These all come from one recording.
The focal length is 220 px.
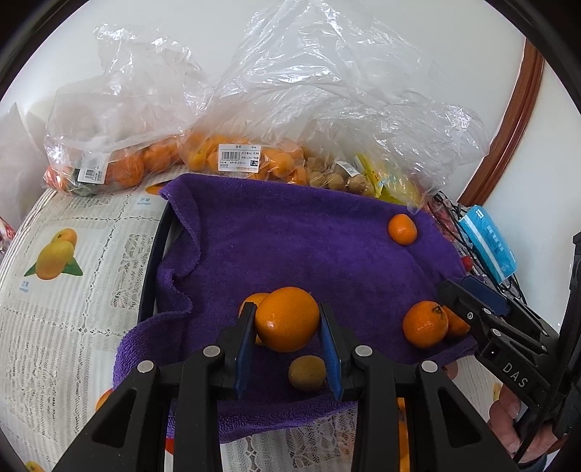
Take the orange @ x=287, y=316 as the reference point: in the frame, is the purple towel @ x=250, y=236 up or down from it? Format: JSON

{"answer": "up"}

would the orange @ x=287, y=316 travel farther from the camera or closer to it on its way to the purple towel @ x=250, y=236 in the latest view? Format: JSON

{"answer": "farther"}

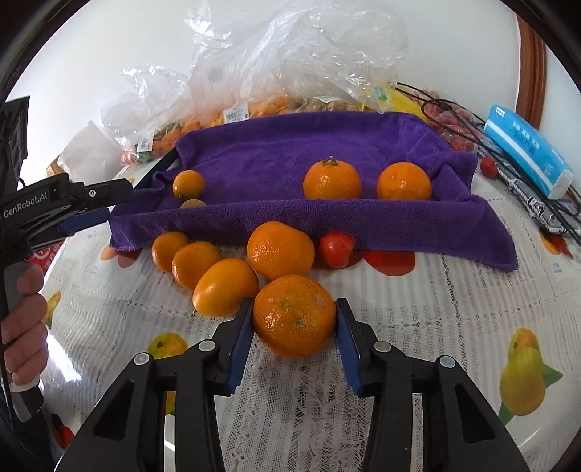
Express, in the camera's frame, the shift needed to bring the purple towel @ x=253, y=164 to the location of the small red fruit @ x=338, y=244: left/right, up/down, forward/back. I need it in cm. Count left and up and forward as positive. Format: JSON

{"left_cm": -7.4, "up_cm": -9.5, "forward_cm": -11.2}

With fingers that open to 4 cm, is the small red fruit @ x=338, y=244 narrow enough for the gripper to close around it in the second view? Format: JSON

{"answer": true}

